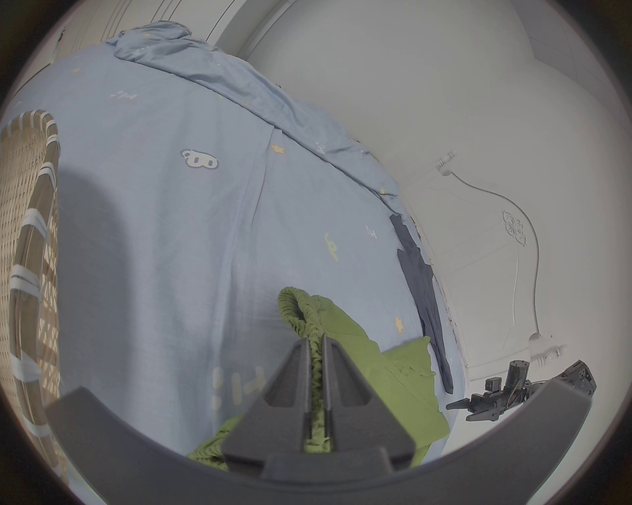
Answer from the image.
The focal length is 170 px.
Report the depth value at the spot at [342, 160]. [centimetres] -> 51.3
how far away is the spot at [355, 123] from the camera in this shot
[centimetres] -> 125.4
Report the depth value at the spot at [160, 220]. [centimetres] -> 12.0
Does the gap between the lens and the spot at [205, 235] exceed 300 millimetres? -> nope
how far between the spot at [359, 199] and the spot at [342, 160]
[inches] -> 5.7
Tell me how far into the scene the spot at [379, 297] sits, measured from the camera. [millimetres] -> 320
